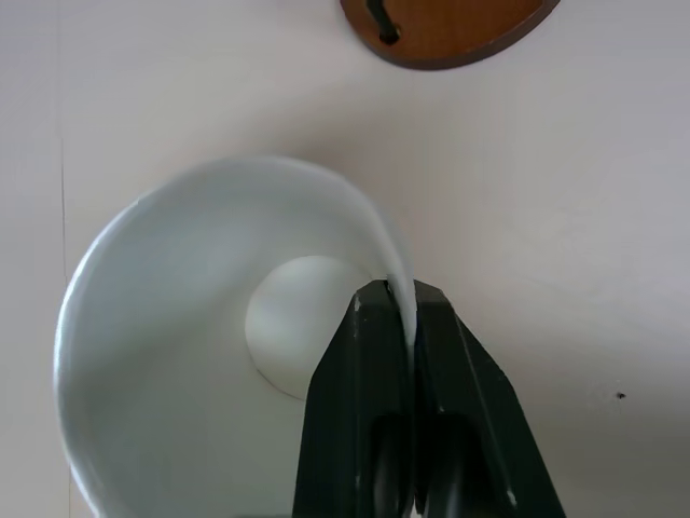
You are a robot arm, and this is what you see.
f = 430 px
Estimate how far from the lens pixel column 295, row 264 is. Tell me briefly.
Answer: About 13.2 centimeters from the camera.
Estimate how far from the lens pixel column 594, row 403 is. Tell me briefly.
Answer: About 14.7 centimeters from the camera.
Estimate how far from the lens pixel column 339, row 285 is. Tell me briefly.
Answer: About 13.1 centimeters from the camera.
Estimate how far from the lens pixel column 260, row 296 is. Tell me briefly.
Answer: About 13.5 centimeters from the camera.
Estimate how far from the lens pixel column 264, row 273 is. Tell me briefly.
Answer: About 13.3 centimeters from the camera.
